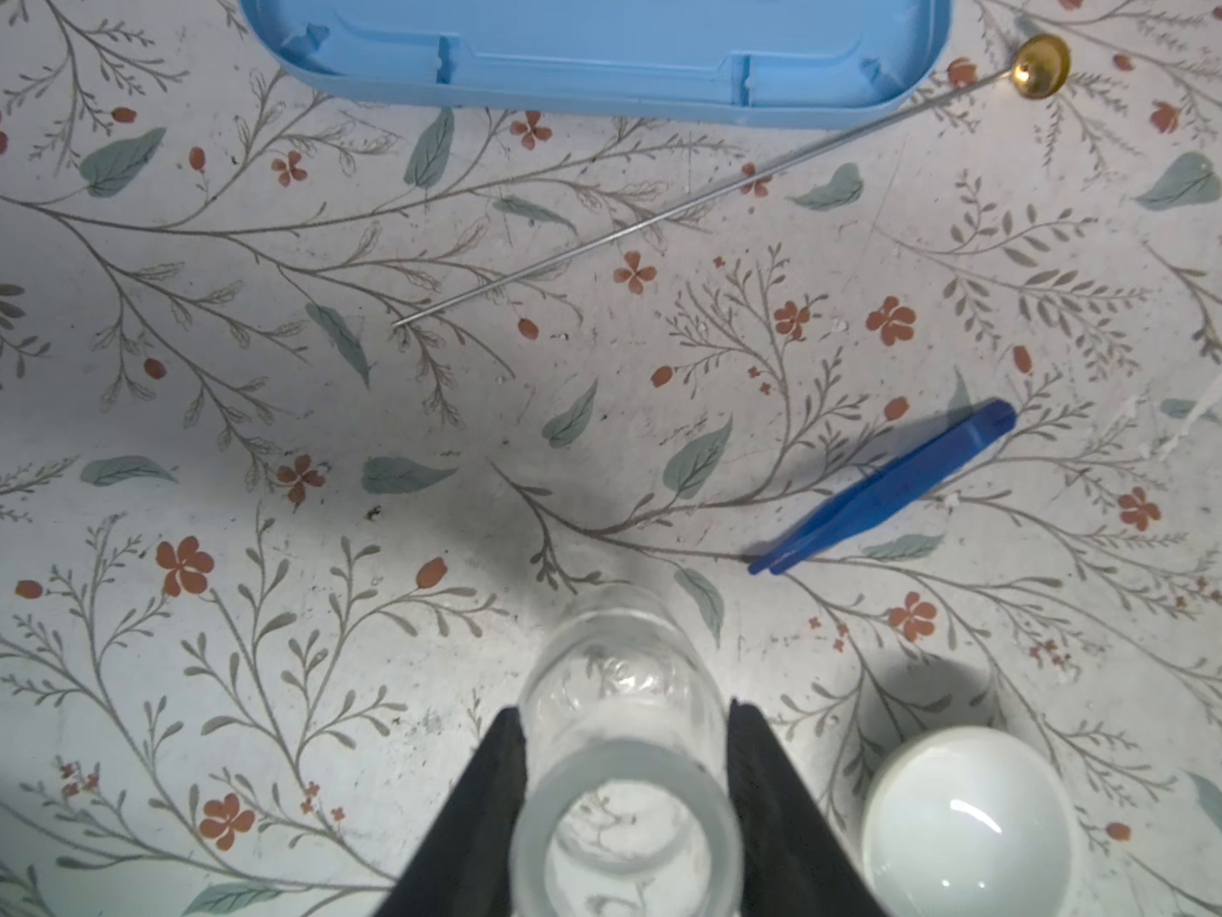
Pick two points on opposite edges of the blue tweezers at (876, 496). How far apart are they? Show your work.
True size ≈ 10.6 cm
Endpoints: (755, 574), (1014, 410)
Size in the image = sqrt((1014 - 755)^2 + (574 - 410)^2) = 307 px
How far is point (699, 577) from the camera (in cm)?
18.9
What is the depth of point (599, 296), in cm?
19.8
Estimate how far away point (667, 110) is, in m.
0.189
